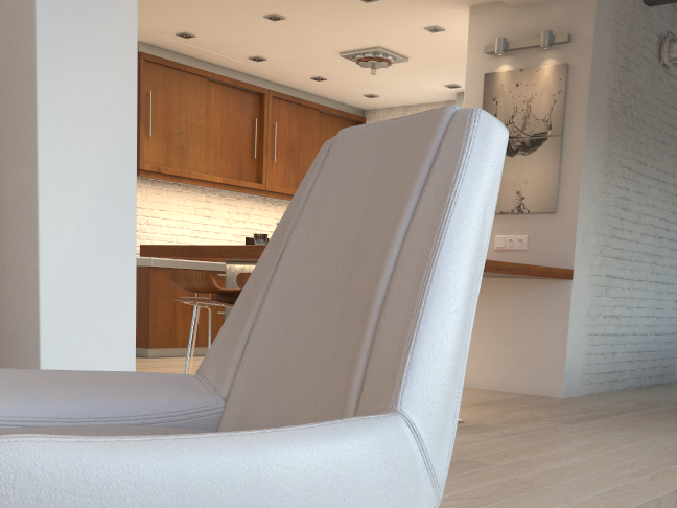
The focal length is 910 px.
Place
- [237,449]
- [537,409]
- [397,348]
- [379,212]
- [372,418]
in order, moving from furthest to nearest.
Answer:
[537,409] > [379,212] > [397,348] > [372,418] > [237,449]

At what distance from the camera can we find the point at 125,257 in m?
3.71

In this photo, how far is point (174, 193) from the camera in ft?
31.4

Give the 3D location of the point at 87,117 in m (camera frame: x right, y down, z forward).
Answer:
(-0.94, -0.49, 3.59)

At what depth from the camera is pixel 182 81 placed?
9.10 m

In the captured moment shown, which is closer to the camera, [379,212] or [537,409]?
[379,212]

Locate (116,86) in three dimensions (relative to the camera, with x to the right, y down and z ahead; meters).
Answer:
(-0.85, -0.62, 3.70)

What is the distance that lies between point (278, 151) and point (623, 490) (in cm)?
731

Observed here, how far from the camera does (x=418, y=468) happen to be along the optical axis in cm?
130

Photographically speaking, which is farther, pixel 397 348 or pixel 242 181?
pixel 242 181

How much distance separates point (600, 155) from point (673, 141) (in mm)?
1478

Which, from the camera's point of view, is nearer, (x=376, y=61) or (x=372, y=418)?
(x=372, y=418)

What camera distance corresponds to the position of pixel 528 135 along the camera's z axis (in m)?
6.85

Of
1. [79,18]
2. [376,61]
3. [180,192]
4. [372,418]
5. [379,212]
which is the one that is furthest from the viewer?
[180,192]

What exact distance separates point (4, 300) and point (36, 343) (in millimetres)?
253

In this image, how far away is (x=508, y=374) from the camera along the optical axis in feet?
22.3

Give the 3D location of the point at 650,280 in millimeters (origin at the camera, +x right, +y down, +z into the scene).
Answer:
(2612, 225, 7740)

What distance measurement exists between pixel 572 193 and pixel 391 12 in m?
2.06

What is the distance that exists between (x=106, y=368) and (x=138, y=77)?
18.1 ft

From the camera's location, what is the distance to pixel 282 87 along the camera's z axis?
10.2 m

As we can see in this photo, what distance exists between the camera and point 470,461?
378cm

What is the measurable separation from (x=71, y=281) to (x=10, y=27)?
917 mm

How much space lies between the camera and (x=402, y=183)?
5.17ft
